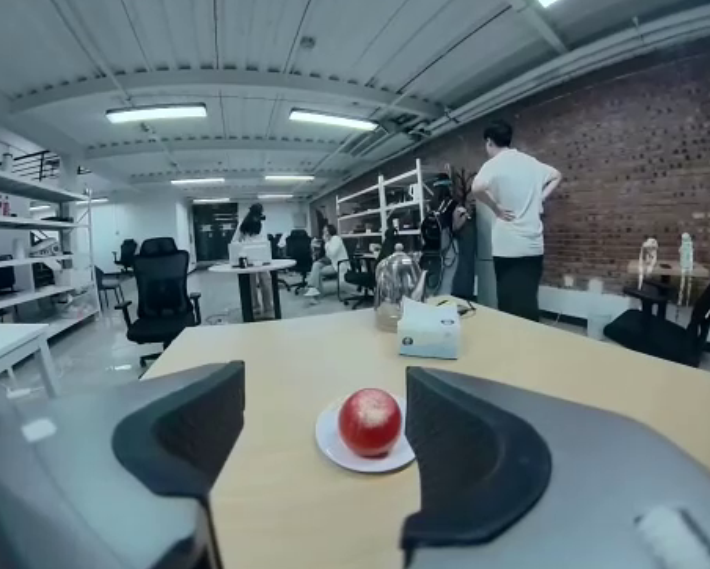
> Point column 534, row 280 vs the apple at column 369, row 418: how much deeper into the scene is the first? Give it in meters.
Roughly 1.08 meters.
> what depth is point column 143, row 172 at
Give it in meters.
Roughly 3.67 meters.
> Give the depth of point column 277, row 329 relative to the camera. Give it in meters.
Roughly 0.68 meters.
